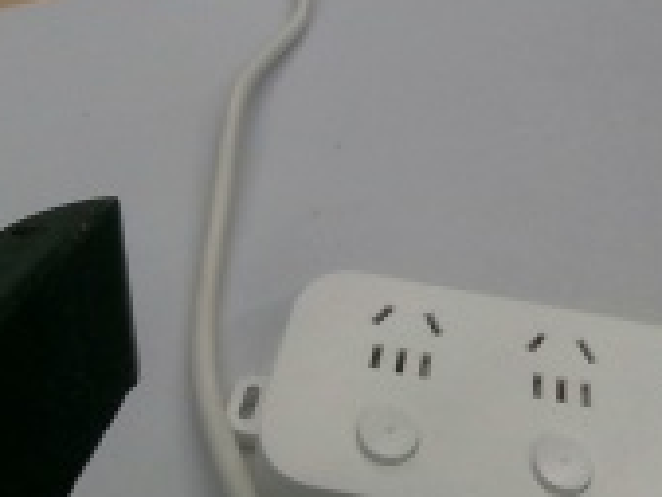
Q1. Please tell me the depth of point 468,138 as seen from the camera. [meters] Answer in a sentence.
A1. The distance from the camera to point 468,138 is 0.334 m.

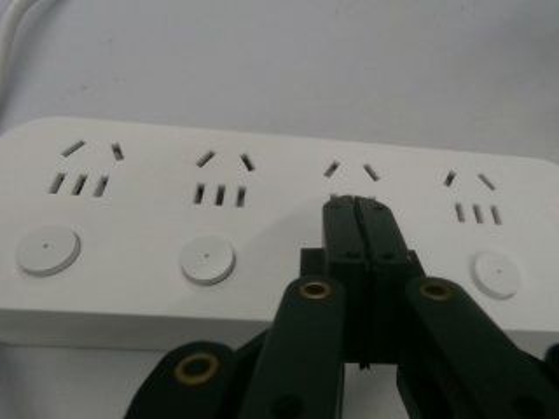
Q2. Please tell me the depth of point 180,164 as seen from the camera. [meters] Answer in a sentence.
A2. The distance from the camera to point 180,164 is 0.125 m.

